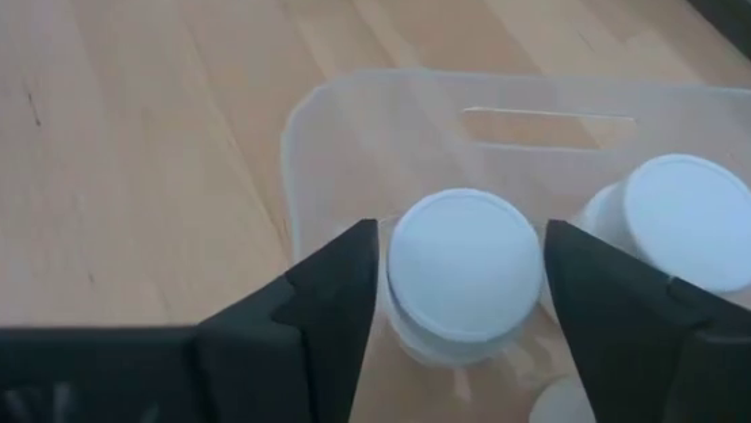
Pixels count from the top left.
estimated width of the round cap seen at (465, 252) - 3 cm.
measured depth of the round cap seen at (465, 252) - 10 cm.
